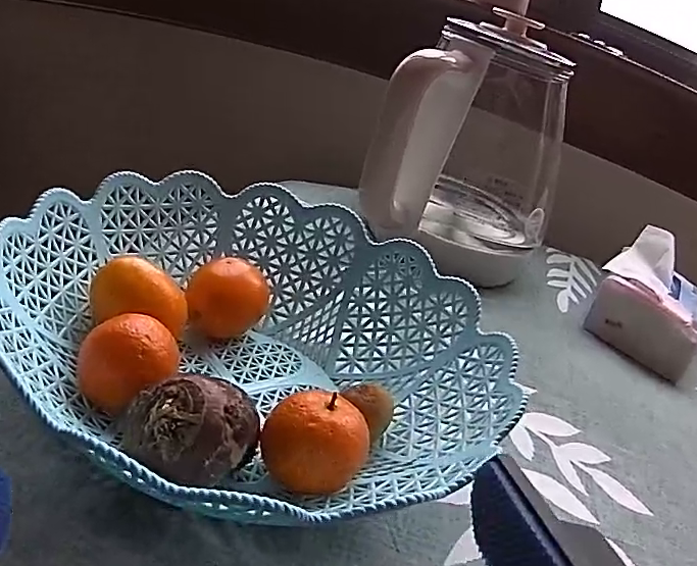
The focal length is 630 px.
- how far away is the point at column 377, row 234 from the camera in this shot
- about 0.491 m
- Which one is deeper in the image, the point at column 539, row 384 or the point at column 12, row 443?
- the point at column 539, row 384
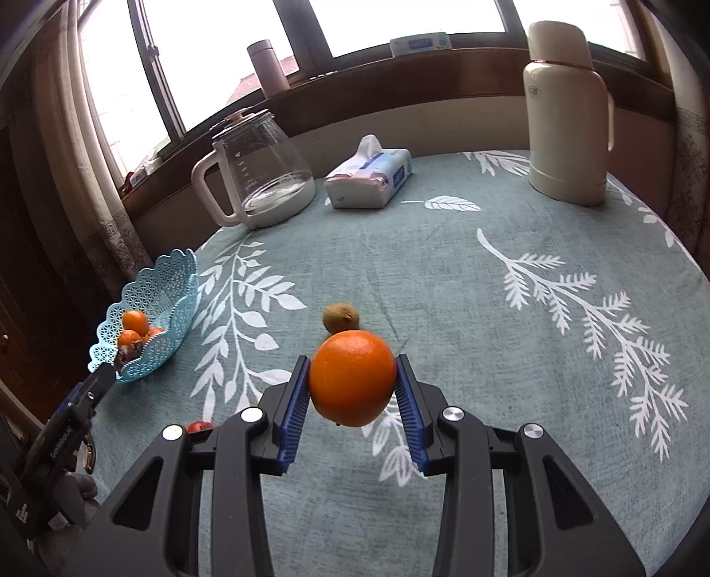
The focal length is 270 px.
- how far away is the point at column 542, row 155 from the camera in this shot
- about 0.259 m
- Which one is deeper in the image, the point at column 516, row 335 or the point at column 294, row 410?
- the point at column 516, row 335
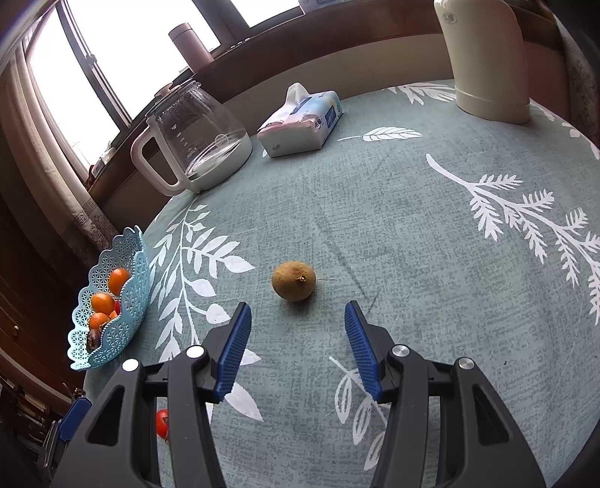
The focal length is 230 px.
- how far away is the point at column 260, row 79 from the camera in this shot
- about 0.433 m
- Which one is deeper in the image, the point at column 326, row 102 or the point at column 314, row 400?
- the point at column 326, row 102
